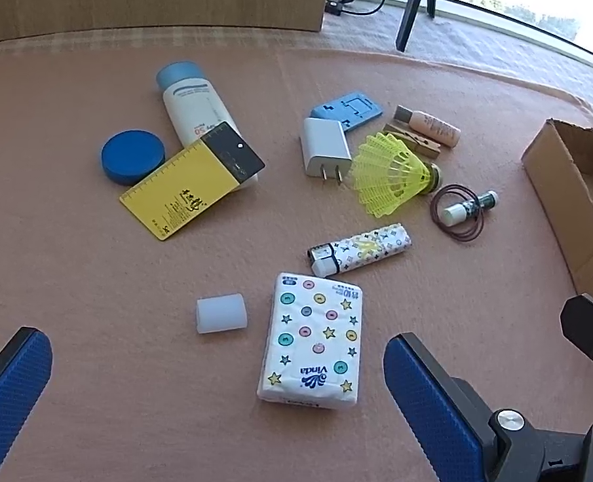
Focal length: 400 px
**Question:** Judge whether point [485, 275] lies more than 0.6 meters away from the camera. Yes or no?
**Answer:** No

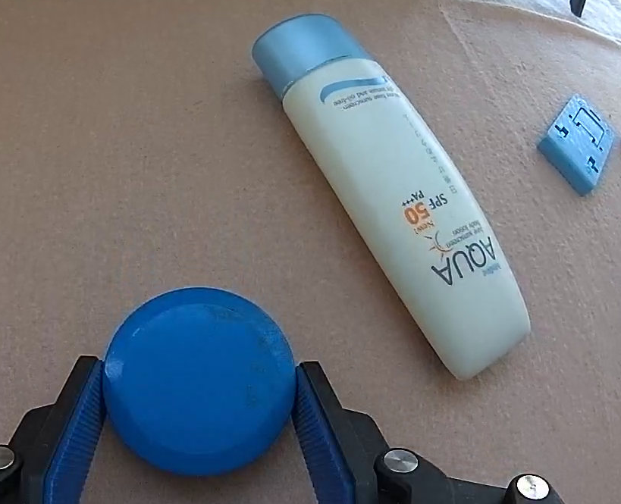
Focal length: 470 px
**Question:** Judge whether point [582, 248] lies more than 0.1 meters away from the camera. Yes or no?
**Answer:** Yes

